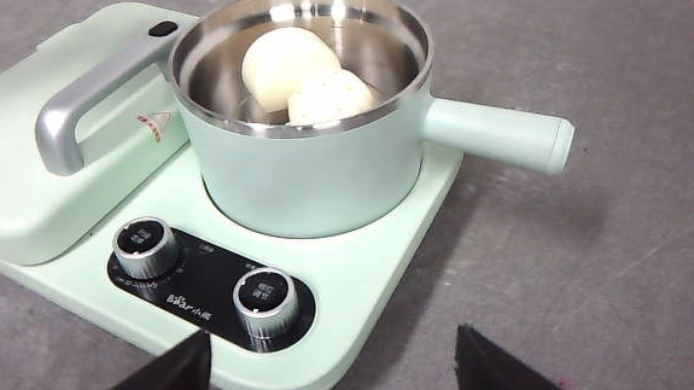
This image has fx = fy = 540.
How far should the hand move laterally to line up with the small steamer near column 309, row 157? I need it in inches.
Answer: 0.5 in left
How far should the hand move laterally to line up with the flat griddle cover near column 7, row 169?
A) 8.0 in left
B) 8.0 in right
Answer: A)
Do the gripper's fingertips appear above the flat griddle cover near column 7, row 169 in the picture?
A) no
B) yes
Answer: A)
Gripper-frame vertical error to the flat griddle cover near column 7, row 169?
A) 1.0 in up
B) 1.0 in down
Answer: B)
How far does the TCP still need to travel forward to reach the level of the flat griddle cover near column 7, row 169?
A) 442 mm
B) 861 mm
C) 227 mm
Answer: C)
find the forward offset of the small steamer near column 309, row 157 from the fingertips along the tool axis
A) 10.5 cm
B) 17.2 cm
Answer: B)
